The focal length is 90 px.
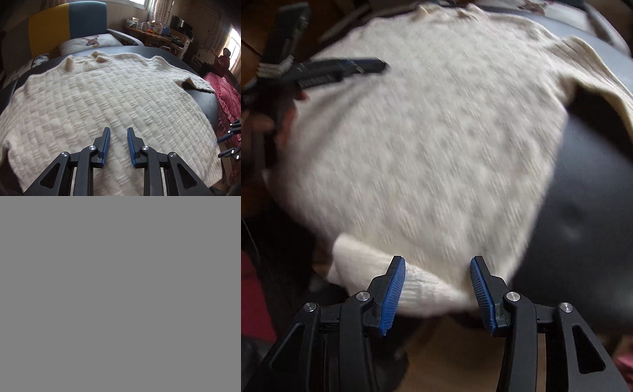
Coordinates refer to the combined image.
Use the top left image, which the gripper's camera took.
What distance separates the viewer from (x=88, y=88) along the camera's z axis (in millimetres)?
181

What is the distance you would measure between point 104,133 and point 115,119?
45mm

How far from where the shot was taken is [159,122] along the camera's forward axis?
0.154m

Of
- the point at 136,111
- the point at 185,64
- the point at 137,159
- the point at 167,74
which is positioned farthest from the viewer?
the point at 185,64

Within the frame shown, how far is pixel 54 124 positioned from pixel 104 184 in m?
0.120

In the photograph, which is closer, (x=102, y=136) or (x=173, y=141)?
(x=102, y=136)

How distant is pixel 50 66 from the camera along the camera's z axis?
236 mm

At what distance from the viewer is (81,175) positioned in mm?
46

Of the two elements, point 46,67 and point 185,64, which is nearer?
point 46,67

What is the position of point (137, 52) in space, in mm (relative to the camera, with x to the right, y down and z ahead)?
(87, -236, 363)

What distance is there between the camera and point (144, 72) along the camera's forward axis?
24.6cm

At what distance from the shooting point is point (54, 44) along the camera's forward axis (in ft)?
1.702

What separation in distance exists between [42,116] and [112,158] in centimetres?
14.4

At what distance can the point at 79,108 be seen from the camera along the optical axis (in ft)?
0.500

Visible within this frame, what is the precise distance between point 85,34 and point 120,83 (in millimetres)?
785

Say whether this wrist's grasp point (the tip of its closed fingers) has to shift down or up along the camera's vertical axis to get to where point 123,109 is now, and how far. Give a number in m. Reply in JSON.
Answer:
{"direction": "up", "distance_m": 0.028}

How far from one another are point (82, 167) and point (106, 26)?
1034 millimetres

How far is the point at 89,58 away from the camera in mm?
251

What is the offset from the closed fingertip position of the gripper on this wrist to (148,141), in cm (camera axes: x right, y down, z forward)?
(4.6, 2.1, 0.1)

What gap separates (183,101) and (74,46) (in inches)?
27.97

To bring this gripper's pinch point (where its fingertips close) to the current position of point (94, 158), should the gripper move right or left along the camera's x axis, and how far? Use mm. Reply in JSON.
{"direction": "left", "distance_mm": 20}

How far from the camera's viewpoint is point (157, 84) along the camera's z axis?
22.0cm

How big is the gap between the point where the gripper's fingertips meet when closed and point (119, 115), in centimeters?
3.1

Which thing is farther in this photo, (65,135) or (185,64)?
(185,64)

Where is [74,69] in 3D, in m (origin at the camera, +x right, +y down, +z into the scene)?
(-0.115, -0.095, 0.212)

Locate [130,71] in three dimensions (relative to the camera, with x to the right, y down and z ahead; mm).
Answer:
(33, -91, 237)

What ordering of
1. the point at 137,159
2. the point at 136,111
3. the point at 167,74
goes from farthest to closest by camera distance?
the point at 167,74
the point at 136,111
the point at 137,159
